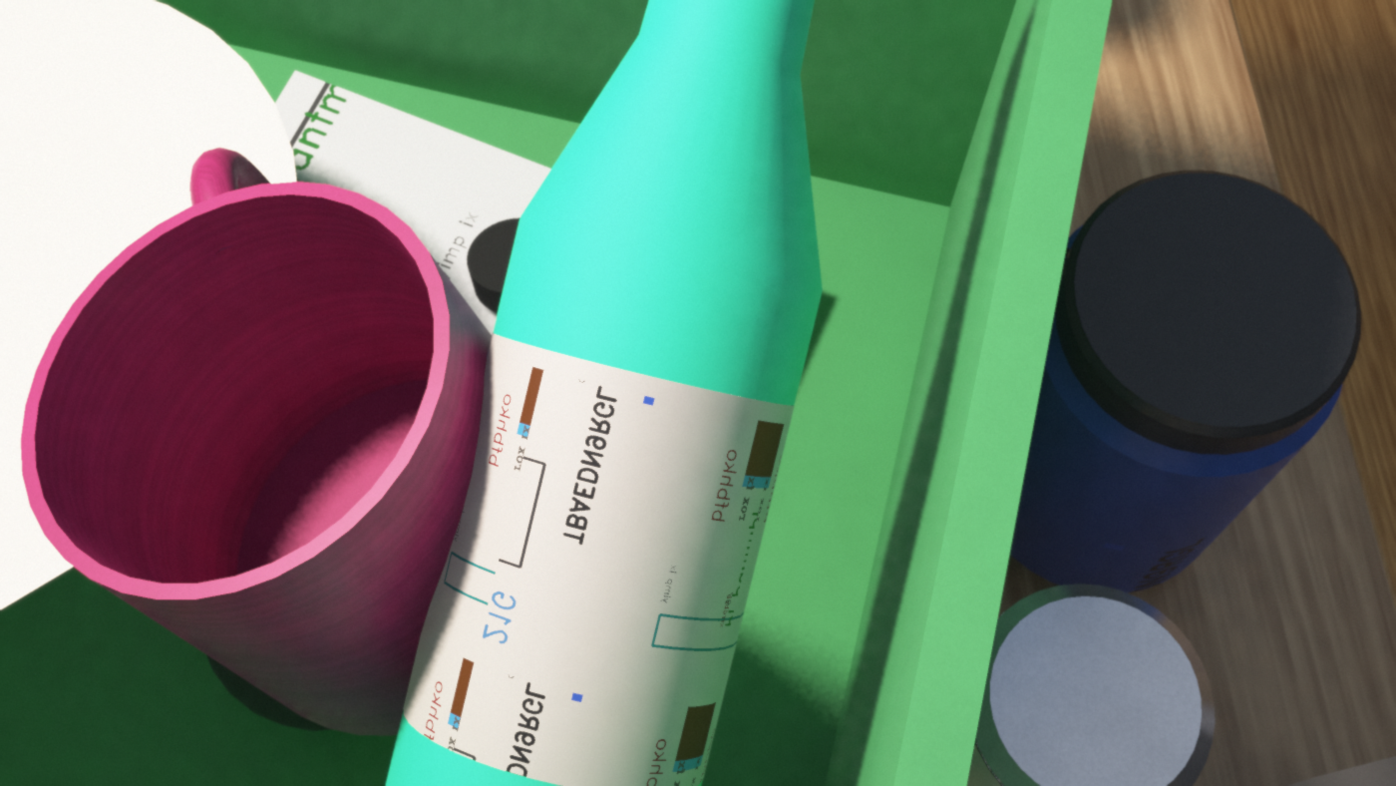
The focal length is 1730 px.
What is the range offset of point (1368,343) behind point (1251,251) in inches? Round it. Roughly 35 inches
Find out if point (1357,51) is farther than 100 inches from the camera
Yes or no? No
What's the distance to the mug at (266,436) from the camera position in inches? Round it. Roughly 16 inches
